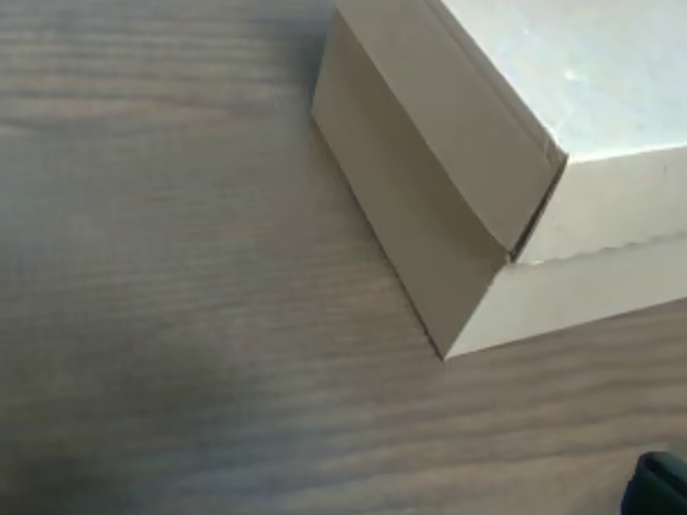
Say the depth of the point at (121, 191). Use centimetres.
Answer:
~27.9 centimetres
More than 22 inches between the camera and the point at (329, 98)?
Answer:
No
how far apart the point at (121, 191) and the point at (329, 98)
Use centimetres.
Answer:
~9.6 centimetres
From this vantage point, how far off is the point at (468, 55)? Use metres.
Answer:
~0.213 metres
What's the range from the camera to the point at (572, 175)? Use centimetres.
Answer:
~19.1 centimetres
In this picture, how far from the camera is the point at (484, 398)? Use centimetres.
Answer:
~26.0 centimetres
